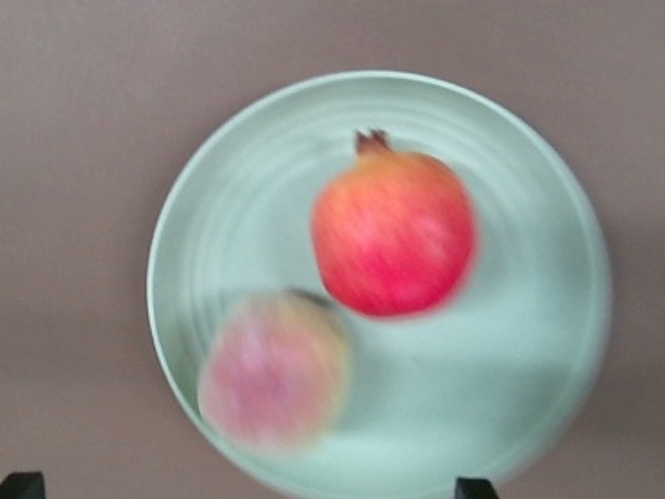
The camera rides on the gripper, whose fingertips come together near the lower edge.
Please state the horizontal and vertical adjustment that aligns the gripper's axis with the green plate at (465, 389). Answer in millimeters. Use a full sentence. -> To line the gripper up with the green plate at (465, 389) in its own frame, it should move 100 millimetres to the right and 43 millimetres down.
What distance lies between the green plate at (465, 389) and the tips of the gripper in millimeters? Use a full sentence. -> The distance separating the green plate at (465, 389) from the fingertips is 229 millimetres.
